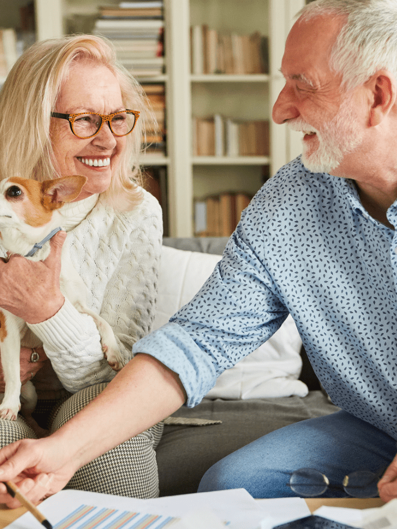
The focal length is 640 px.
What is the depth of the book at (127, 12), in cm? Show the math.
Endpoints: (99, 12), (162, 12)
Actual size ≈ 28.7 cm
Size in pixels = 162 - 99 = 63 px
Distance from the camera = focal length * actual size / size in pixels = 640 * 28.7 / 63 = 291.6 cm
